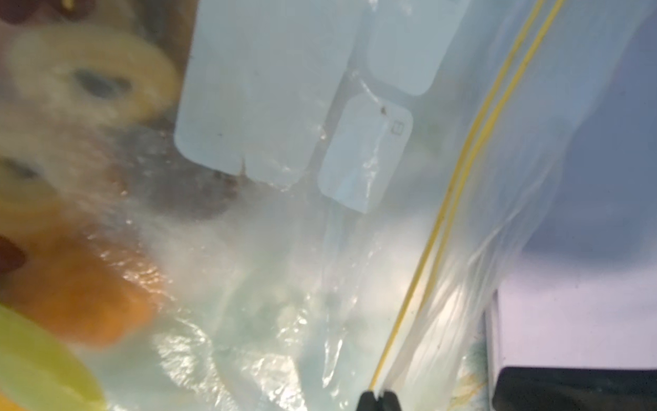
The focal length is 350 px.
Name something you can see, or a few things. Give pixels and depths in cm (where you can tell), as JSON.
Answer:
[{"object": "clear ziploc bag", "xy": [342, 242]}, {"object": "cookies", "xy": [90, 73], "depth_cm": 10.7}]

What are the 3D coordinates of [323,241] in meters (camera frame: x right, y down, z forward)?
(0.000, 0.012, 0.126)

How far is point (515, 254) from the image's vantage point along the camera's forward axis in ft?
0.41

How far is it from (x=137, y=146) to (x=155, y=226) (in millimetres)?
25

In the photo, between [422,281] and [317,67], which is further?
[422,281]

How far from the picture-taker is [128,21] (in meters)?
0.10

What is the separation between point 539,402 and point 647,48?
10.8 centimetres

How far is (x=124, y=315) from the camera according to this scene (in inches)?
5.16

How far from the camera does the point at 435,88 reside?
0.11 m

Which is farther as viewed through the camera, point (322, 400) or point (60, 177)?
point (322, 400)

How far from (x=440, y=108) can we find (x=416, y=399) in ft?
0.37

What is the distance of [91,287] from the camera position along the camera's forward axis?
0.13 metres

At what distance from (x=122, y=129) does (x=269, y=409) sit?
0.11 metres

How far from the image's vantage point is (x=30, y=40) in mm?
102

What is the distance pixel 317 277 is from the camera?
0.13 m

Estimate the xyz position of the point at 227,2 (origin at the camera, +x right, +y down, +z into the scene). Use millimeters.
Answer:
(-26, -51, 100)

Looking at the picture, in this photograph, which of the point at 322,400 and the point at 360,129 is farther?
the point at 322,400

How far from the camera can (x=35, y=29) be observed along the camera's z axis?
10.1cm
